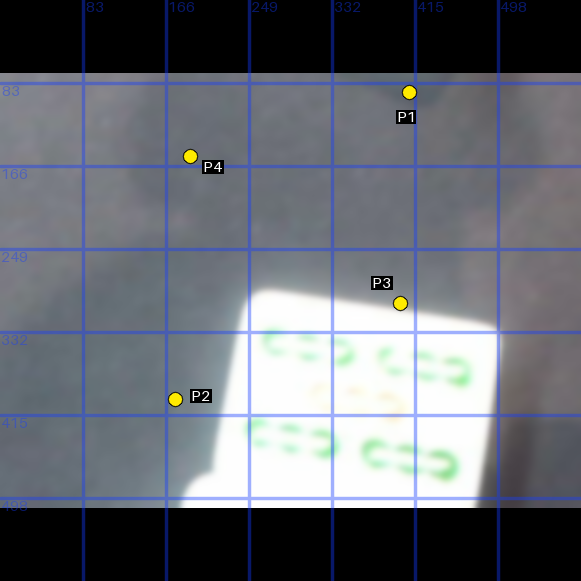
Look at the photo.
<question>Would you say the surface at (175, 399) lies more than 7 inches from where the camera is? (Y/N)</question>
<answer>N</answer>
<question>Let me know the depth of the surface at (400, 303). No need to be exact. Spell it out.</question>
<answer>six inches</answer>
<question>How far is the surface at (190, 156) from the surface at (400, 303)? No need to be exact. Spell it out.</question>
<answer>two inches</answer>
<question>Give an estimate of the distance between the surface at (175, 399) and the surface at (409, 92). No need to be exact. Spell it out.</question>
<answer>three inches</answer>
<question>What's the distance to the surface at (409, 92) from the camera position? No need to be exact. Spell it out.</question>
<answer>six inches</answer>
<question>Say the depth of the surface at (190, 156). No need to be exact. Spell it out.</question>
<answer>six inches</answer>
